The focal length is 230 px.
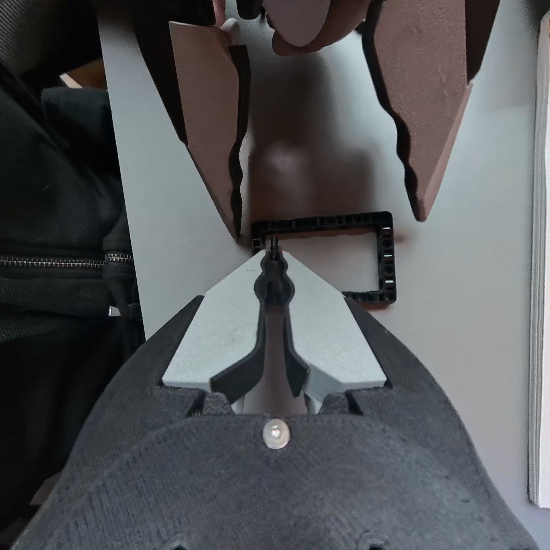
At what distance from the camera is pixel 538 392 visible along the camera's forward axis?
12.5 cm

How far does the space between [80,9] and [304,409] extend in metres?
0.402

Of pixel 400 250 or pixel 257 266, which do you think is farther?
pixel 400 250

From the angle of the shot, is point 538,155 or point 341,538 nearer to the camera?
point 341,538

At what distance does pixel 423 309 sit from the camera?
0.463 feet

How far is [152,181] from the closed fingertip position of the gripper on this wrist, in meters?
0.112

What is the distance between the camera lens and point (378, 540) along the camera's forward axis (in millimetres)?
37

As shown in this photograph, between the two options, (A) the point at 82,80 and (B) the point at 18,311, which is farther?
(A) the point at 82,80

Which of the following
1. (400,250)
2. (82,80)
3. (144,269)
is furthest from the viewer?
(82,80)

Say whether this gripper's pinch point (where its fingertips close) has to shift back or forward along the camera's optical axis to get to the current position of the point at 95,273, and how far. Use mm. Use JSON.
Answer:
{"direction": "forward", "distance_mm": 33}

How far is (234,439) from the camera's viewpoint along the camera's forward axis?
0.160 ft

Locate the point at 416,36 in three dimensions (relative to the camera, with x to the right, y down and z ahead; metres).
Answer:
(0.045, -0.077, 0.074)

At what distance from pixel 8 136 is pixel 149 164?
0.079 m

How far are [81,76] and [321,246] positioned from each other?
0.782 metres

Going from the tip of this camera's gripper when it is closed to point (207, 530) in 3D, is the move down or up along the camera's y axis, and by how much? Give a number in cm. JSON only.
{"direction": "down", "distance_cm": 5.6}

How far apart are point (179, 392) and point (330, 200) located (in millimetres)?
137

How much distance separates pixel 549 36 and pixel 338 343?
8.18 inches

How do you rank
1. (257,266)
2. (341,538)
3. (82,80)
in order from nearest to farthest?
1. (341,538)
2. (257,266)
3. (82,80)

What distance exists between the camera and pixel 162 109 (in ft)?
0.579

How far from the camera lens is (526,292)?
0.132 meters

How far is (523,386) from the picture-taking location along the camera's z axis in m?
0.131

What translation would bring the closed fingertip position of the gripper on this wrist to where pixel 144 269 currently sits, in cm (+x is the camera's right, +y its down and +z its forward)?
(-9.9, 1.0, 2.4)

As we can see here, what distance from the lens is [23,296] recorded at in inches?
4.97

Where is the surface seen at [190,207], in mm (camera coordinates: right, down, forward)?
(-63, -50, 171)

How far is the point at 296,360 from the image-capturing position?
7.1 cm

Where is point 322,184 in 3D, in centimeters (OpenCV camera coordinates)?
(3.2, -6.1, 15.4)

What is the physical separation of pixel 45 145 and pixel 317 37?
0.631ft
